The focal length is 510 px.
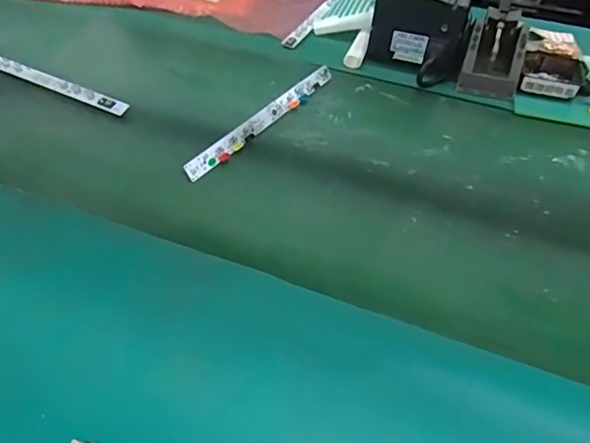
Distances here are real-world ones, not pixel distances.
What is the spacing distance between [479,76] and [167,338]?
1.831 ft

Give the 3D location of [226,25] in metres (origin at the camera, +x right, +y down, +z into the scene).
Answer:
(-0.115, -0.325, 0.834)

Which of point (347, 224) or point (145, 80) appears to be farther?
point (145, 80)

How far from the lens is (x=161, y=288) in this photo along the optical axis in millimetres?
443

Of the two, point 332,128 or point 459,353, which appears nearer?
point 459,353

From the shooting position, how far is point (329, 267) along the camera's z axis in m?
0.51

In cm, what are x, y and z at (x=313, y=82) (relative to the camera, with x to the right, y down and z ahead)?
(2.6, -19.4, 71.2)

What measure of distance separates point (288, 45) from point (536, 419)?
24.25 inches

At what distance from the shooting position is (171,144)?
601 mm

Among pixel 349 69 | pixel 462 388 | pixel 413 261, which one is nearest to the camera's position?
pixel 462 388

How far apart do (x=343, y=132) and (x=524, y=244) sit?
249 mm

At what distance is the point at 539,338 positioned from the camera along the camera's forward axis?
0.46m

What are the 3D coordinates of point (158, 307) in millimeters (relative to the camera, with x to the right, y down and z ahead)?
(-120, 75, 436)

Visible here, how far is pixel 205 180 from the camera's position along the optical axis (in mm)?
567

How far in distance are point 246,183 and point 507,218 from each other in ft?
0.94

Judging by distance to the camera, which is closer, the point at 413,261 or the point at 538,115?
the point at 413,261

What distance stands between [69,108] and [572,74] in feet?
2.30

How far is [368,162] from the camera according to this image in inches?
24.01

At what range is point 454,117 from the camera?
686 mm

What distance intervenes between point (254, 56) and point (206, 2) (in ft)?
0.67

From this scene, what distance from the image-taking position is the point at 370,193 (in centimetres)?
57.5

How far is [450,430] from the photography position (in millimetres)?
391

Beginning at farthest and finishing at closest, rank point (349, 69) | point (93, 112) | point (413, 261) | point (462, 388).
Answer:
1. point (349, 69)
2. point (93, 112)
3. point (413, 261)
4. point (462, 388)
